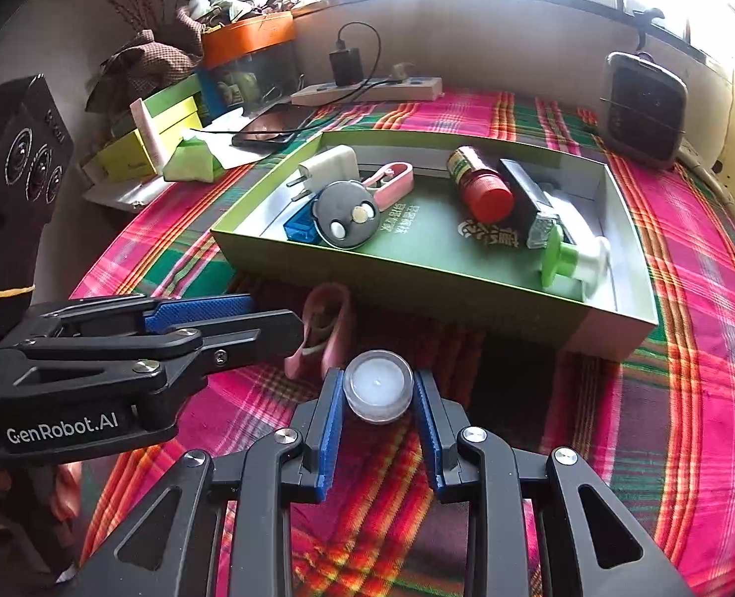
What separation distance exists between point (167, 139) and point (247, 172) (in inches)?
11.74

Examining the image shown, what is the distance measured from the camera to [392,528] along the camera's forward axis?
91 mm

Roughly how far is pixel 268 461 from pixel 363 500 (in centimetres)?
5.6

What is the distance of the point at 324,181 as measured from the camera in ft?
0.69

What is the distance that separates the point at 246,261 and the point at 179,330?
10.0 centimetres

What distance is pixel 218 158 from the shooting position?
26.7 centimetres

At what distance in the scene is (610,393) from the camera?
4.10 inches

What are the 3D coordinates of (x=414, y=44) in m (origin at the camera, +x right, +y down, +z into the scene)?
(0.085, -0.481, 0.426)

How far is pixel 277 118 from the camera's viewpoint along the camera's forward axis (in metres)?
0.36

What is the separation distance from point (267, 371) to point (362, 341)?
50 mm

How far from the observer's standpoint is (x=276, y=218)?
22.0 cm

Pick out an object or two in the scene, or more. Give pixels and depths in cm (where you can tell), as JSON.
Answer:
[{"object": "small clear jar", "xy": [378, 392]}, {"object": "green box", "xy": [427, 291], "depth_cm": 13.0}]

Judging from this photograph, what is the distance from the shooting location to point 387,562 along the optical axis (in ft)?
0.27

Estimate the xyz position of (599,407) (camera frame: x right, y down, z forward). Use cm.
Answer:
(10.4, 4.9, 10.2)

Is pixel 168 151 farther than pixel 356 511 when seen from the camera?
Yes

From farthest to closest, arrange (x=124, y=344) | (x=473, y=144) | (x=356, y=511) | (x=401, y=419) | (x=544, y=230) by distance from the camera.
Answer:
(x=473, y=144) → (x=544, y=230) → (x=401, y=419) → (x=356, y=511) → (x=124, y=344)

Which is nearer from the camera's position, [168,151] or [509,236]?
[509,236]

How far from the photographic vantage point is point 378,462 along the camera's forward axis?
10.9cm
